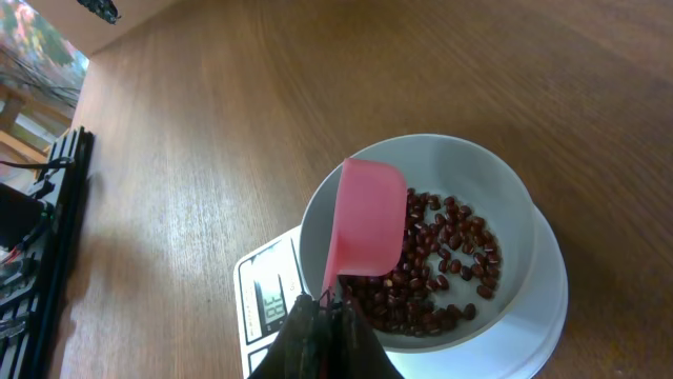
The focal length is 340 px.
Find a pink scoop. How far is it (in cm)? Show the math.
Position in the image: (370, 206)
Endpoints: (360, 275), (378, 162)
Size in the image = sqrt((378 - 360)^2 + (275 - 162)^2) = 114 px
True size: about 3.9 cm
Depth = focal length * true size / size in the image = 340 * 3.9 / 114 = 11.6 cm
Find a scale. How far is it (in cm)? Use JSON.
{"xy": [508, 353], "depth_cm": 17.0}
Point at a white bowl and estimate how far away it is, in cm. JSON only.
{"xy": [447, 166], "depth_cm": 20.8}
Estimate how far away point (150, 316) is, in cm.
31.3
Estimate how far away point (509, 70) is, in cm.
31.6
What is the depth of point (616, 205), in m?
0.222
